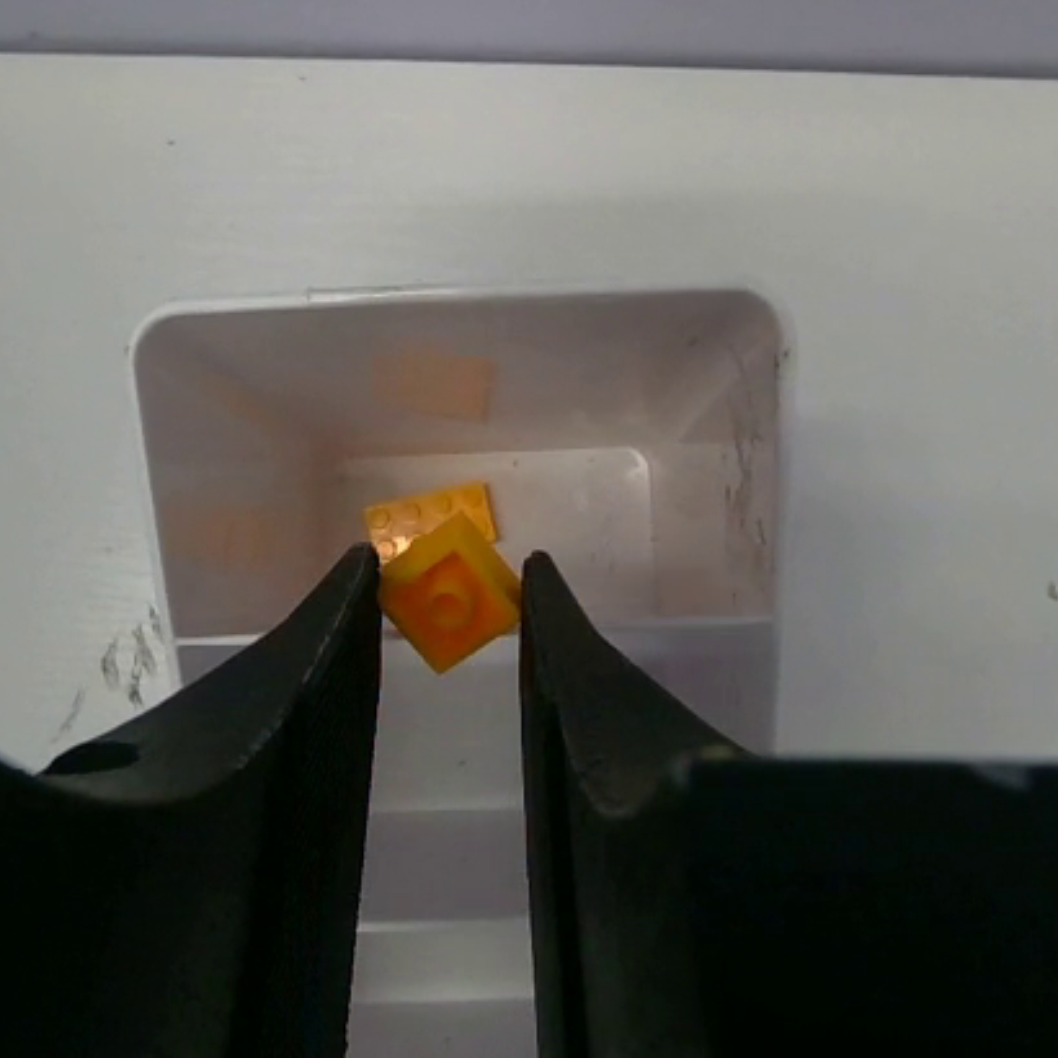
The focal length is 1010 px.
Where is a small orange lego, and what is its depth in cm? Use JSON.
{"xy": [447, 592], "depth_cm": 13.4}
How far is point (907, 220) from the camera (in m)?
0.282
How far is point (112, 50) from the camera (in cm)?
30.0
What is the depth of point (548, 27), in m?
0.288
